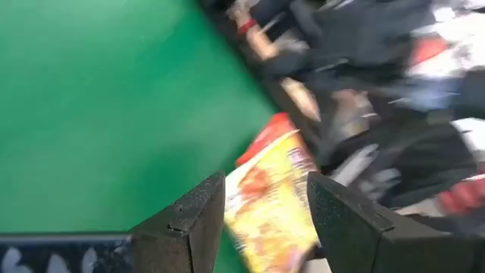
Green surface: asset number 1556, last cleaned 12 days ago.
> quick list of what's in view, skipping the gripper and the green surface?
yellow and red packet-like item, blurry mixed clutter
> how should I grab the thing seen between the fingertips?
Close slowly with light force, since it looks thin and could crumple or slip.
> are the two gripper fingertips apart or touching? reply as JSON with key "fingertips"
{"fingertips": "apart"}
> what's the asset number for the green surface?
asset number 1556
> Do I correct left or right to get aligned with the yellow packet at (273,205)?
right
